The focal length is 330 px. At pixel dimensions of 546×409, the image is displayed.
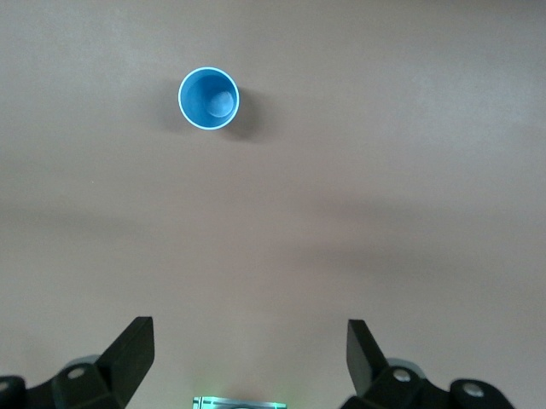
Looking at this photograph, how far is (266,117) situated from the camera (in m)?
0.537

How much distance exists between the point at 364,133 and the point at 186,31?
1.060ft

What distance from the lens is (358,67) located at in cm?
52.2

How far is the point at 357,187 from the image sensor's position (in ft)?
1.878

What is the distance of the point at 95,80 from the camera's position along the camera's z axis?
514 millimetres

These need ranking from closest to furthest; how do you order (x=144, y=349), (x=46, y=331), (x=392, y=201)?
1. (x=144, y=349)
2. (x=392, y=201)
3. (x=46, y=331)

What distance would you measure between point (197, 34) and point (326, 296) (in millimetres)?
501

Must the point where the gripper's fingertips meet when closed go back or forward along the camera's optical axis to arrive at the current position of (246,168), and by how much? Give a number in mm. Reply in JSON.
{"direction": "forward", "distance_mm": 394}

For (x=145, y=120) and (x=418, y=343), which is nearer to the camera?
(x=145, y=120)

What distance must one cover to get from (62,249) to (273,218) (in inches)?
14.95

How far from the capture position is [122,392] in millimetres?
120

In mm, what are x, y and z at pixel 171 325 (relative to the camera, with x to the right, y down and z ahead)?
(-200, 229, 630)

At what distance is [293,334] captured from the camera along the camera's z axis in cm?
64.4

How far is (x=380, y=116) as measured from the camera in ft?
1.781

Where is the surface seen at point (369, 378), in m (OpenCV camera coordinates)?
(0.033, 0.060, 0.114)

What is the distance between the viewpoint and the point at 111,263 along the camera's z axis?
593 millimetres

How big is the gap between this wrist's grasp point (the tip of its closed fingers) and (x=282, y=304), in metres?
0.480

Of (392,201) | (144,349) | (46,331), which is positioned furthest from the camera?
(46,331)

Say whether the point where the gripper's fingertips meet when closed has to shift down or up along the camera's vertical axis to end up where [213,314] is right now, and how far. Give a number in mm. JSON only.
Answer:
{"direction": "down", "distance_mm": 148}

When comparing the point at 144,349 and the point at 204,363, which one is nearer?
the point at 144,349

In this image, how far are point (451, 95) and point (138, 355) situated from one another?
1.916ft

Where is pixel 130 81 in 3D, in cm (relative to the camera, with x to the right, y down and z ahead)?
(-22.7, -19.6, 51.6)

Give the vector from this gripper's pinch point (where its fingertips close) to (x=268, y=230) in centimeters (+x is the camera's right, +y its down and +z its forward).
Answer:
(-0.1, -1.6, 42.3)

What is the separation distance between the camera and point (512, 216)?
1.953ft

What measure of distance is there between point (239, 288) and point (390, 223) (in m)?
0.300

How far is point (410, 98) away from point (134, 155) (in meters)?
0.465

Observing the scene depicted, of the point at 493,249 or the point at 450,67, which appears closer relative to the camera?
the point at 450,67
